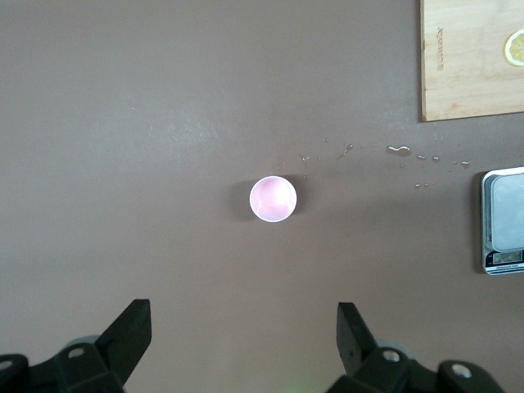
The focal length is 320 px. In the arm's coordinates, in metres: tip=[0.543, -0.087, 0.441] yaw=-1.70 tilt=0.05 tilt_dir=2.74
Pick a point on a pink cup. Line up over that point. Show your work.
Pink cup: pixel (273, 196)
Spot straight below the gripper: (262, 202)
Gap right in the image ≈ 0.022 m
Gap up in the image ≈ 0.009 m
Image right, in the arm's axes = (cos(yaw), sin(yaw)) = (cos(-1.70), sin(-1.70)) = (-0.129, -0.992)
Image up, in the arm's axes = (-sin(yaw), cos(yaw)) = (0.992, -0.129)
Move = gap right × image right + gap up × image up = 0.022 × (-0.129, -0.992) + 0.009 × (0.992, -0.129) = (0.006, -0.023) m
Goal = tip + move = (0.543, -0.087) + (0.006, -0.023) = (0.549, -0.110) m
Length of the move = √(0.006² + (-0.023)²) = 0.024 m
Lined up to begin with (within 0.02 m)? 0.024 ≥ 0.02, so no
